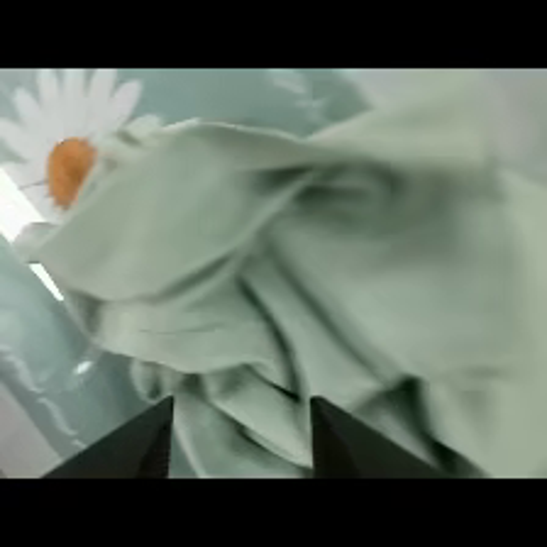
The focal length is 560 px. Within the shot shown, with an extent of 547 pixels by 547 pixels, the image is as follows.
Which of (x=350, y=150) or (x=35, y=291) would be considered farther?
(x=35, y=291)

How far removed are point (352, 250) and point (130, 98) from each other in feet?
0.466

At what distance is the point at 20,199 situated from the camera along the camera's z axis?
338 mm

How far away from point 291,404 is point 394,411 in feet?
0.168

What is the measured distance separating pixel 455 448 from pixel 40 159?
272 millimetres

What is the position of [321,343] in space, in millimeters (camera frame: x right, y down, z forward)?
(40, 19, 271)

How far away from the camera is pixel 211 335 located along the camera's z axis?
286mm

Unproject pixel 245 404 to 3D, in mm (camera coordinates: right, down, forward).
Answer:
(4, 52, 292)

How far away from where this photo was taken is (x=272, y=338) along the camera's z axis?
0.284m

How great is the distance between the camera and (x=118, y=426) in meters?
0.343

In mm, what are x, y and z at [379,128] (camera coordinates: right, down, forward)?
(62, -76, 243)

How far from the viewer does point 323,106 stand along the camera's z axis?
0.839ft

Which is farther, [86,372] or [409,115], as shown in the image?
[86,372]

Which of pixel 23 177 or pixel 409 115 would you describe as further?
pixel 23 177

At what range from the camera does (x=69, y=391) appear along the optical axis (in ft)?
1.161

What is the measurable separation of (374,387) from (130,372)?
144mm

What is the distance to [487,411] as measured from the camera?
25.5cm

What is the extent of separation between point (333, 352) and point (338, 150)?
9.4 cm

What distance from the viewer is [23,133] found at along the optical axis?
32.8 centimetres

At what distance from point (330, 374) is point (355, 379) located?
0.038 ft

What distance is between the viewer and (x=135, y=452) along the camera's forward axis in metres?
0.146
